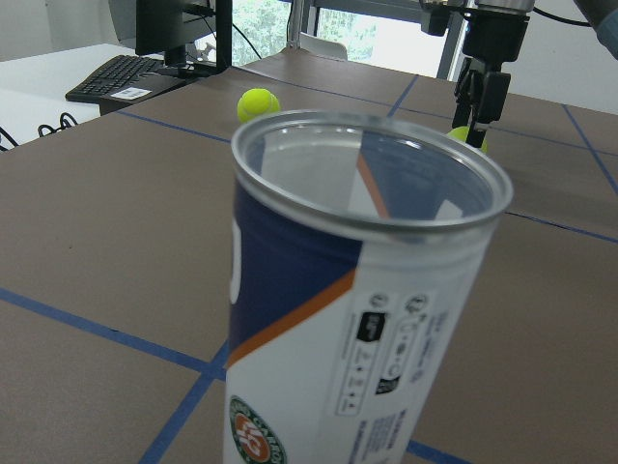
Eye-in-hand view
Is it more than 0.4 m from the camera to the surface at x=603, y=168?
yes
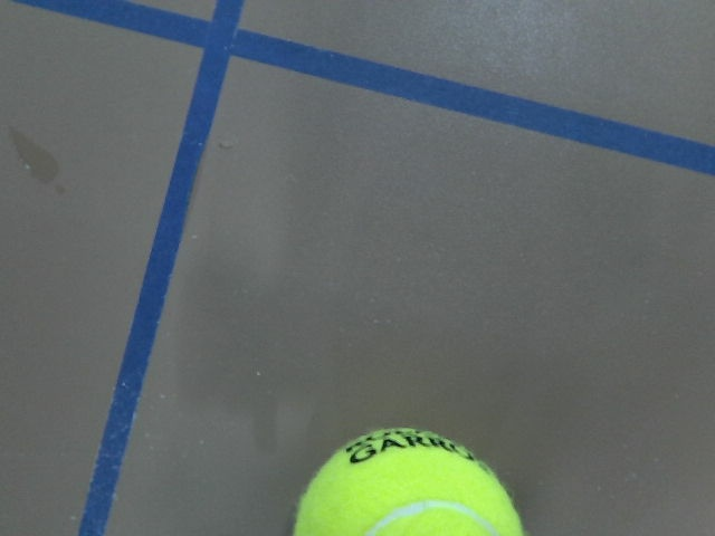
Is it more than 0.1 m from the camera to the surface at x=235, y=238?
yes
